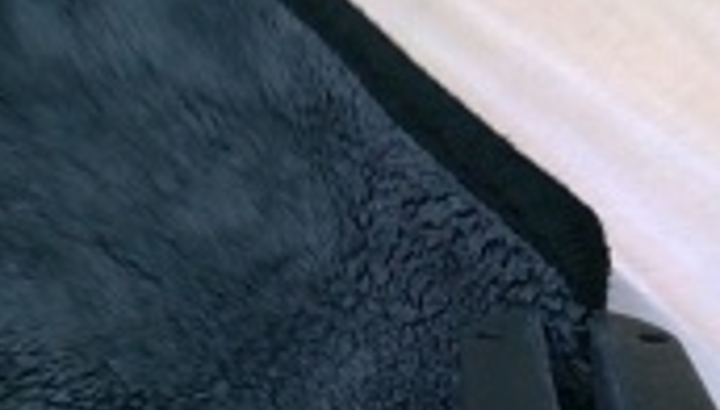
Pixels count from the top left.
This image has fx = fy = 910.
Tell me the distance from the viewpoint to the black edge binding near column 424, row 110. Answer in cm.

17

What distance is the point at column 169, row 198 from the camera at in cm?

17

Could you tell me how far apart the point at column 403, row 261 and the black edge binding near column 424, row 110 really are in cm?

4

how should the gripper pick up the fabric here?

pinch it gently by the edge

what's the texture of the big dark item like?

soft and fuzzy, like fleece

how far away is the point at column 131, row 169 from the camera in this shot
Answer in cm.

18

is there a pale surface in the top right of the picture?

yes, there is

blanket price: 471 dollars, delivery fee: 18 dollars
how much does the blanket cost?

471 dollars

